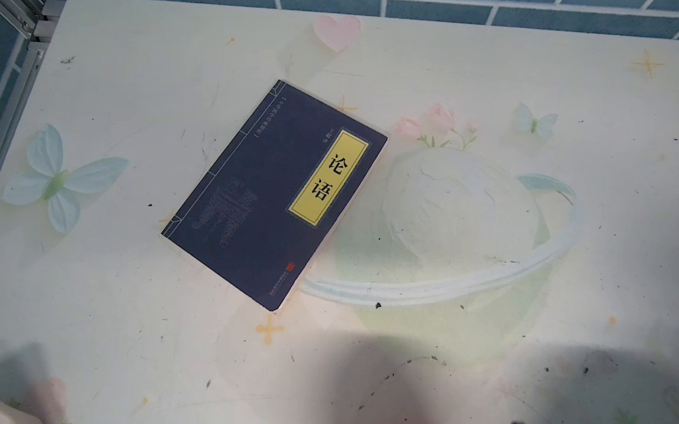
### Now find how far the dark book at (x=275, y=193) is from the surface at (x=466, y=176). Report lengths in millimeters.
181mm.

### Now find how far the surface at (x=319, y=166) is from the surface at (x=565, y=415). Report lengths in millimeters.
285mm.

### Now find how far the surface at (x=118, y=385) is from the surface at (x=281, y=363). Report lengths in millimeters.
133mm.

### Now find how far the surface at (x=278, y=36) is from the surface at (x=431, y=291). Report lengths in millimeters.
299mm.

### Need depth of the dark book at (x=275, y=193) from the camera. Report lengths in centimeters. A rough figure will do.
29cm.

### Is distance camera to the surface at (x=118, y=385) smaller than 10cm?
No.

